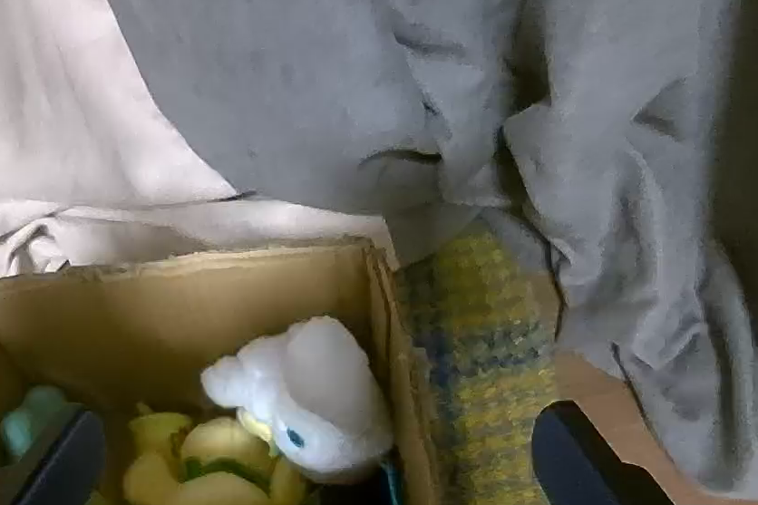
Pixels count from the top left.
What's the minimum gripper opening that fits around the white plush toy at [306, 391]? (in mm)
~86 millimetres.
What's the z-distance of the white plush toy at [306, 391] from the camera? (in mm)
~218 millimetres.
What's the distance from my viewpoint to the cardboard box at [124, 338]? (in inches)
~11.8 inches.
